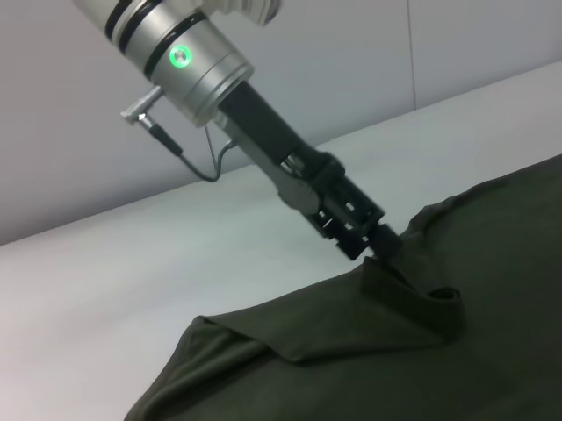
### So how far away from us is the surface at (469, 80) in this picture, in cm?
around 99.4 cm

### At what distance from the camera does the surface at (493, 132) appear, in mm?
around 759 mm

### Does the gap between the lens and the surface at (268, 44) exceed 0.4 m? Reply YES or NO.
YES

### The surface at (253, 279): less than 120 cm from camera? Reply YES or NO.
YES

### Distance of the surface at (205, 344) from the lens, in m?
around 0.406 m

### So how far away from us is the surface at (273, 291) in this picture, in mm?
around 477 mm

